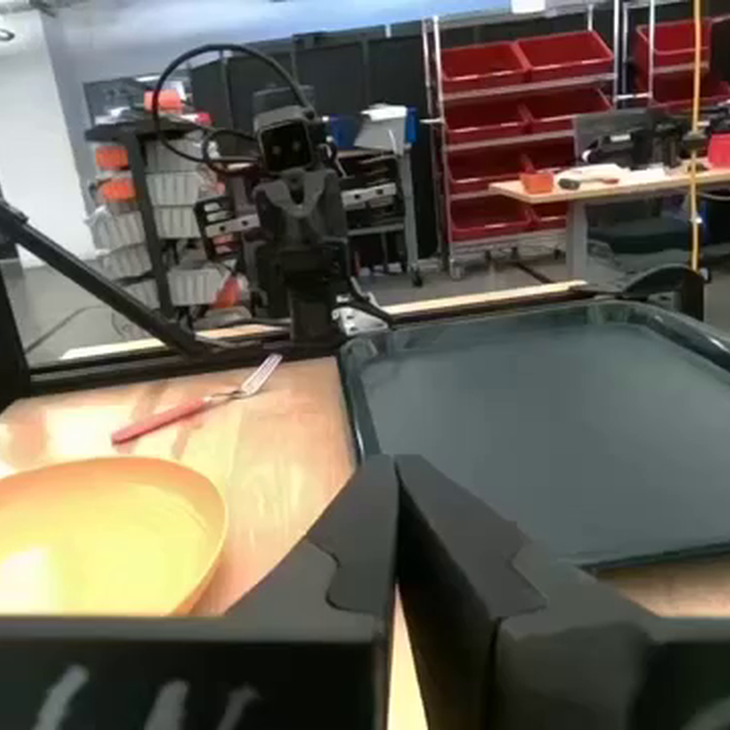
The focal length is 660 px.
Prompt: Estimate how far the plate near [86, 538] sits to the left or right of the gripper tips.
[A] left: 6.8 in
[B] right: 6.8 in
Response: A

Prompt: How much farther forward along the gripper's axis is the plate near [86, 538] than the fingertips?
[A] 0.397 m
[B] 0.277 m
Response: B

